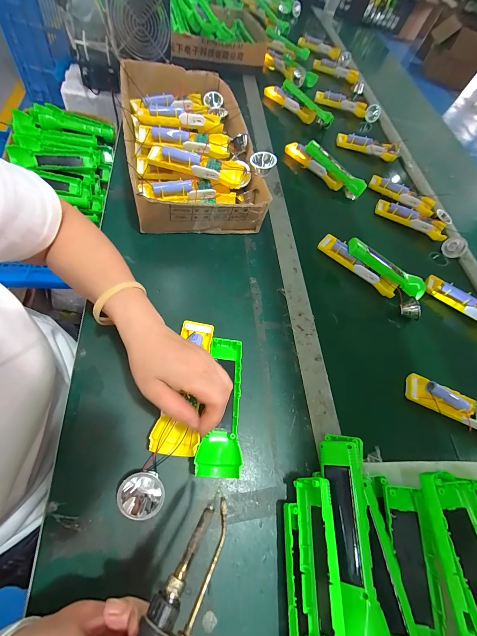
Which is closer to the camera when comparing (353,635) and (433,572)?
(353,635)

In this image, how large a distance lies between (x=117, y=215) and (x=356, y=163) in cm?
66.7

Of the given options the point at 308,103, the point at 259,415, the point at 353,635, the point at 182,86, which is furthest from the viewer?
the point at 308,103

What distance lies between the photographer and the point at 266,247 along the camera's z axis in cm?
48.3

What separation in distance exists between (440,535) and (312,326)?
10.60 inches

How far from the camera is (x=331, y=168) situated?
0.600 m

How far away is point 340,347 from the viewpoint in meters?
0.588

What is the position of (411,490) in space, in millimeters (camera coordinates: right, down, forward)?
(190, 189, 290)

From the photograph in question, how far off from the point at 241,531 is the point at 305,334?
26.2cm

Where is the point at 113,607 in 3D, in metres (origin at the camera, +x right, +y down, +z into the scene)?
(-0.086, 0.199, 0.182)

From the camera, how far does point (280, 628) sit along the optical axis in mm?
256

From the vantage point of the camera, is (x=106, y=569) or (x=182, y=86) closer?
(x=106, y=569)

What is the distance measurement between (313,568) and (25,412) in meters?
0.306

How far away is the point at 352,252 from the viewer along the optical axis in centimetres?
46.4

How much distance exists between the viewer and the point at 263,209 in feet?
1.440

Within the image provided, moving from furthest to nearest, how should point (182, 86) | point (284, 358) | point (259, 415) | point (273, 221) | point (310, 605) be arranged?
point (182, 86) → point (273, 221) → point (284, 358) → point (259, 415) → point (310, 605)

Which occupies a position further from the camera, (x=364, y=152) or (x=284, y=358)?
(x=364, y=152)

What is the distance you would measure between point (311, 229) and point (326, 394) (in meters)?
0.503

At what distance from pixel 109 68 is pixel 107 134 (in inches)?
13.90

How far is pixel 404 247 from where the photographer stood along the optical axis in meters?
0.636

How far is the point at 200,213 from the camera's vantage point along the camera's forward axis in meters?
0.409

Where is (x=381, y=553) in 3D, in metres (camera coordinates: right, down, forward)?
(0.141, 0.233, 0.260)

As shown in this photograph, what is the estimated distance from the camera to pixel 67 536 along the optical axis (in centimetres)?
25.6
